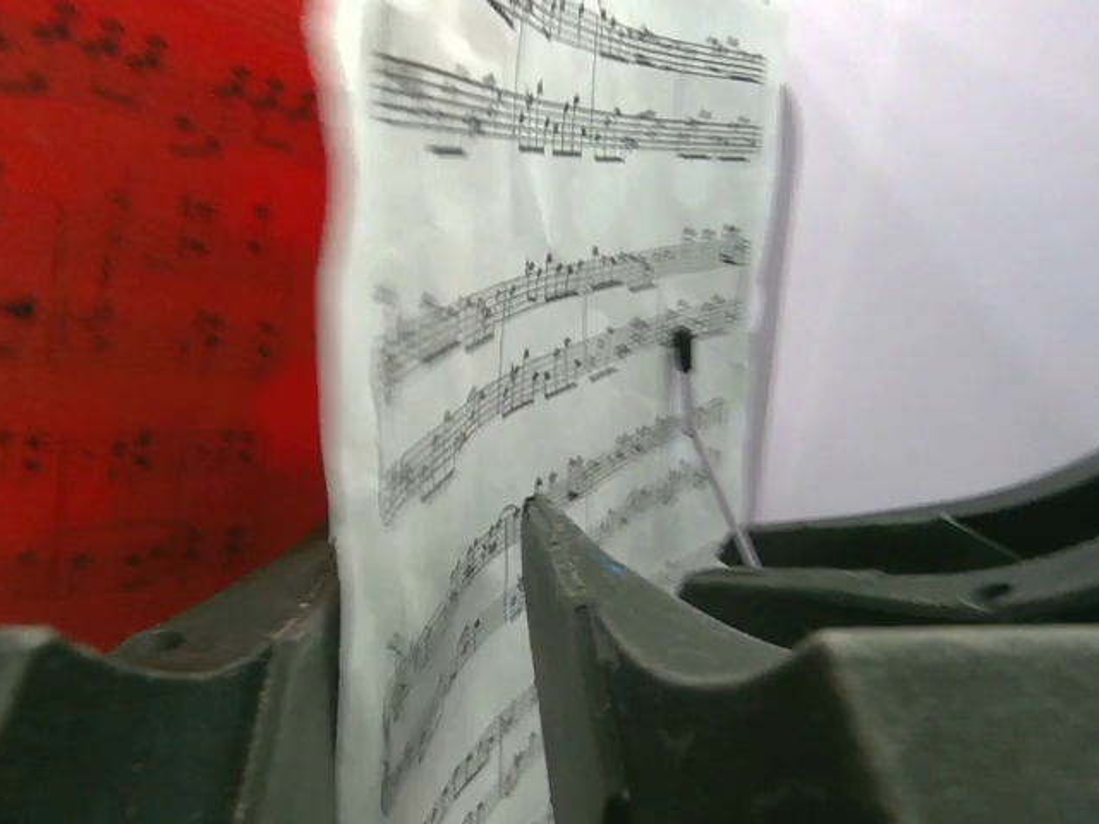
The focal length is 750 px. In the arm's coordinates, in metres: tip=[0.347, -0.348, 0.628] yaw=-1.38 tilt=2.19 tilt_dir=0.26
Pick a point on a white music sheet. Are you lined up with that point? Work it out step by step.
White music sheet: at (553, 150)
Going straight down, the gripper lands at: (450, 507)
Error right in the image: about 0.015 m
Error up in the image: about 0.025 m
Image right, in the arm's axes = (cos(yaw), sin(yaw)) = (cos(-1.38), sin(-1.38)) = (0.190, -0.982)
Image up, in the arm's axes = (-sin(yaw), cos(yaw)) = (0.982, 0.190)
Move = error right * image right + error up * image up = 0.015 * (0.190, -0.982) + 0.025 * (0.982, 0.190) = (0.027, -0.010) m
Target = tip + move = (0.347, -0.348) + (0.027, -0.010) = (0.374, -0.358) m
Length of the move = sqrt(0.027^2 + (-0.010)^2) = 0.029 m
Lined up (within 0.02 m)? 0.029 >= 0.02, so no
